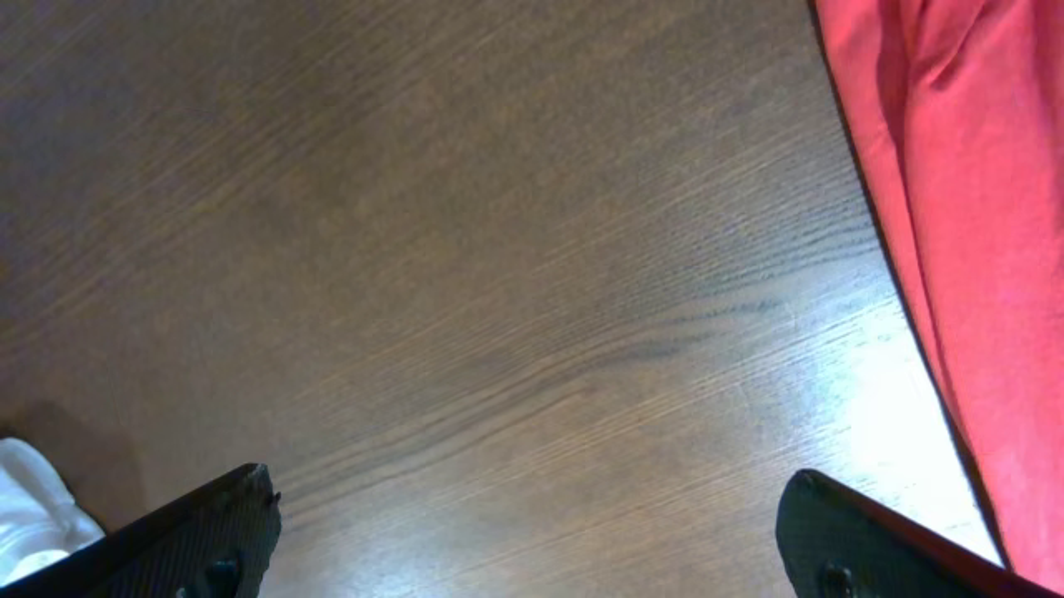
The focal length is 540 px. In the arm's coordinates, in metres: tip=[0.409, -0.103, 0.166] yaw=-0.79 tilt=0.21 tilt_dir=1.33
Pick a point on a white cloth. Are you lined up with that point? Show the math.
White cloth: at (45, 529)
Where the gripper would land: (568, 280)
Offset right in the image ≈ -0.327 m
Offset up in the image ≈ -0.171 m
Image right, in the arm's axes = (cos(yaw), sin(yaw)) = (cos(-0.79), sin(-0.79)) = (0.704, -0.710)
Image up, in the arm's axes = (-sin(yaw), cos(yaw)) = (0.710, 0.704)
Move = offset right × image right + offset up × image up = -0.327 × (0.704, -0.710) + (-0.171) × (0.710, 0.704) = (-0.352, 0.112) m
New position = tip + move = (0.409, -0.103) + (-0.352, 0.112) = (0.057, 0.009) m
Length of the move = √((-0.352)² + 0.112²) = 0.369 m
Lined up (within 0.02 m)? 0.369 ≥ 0.02, so no
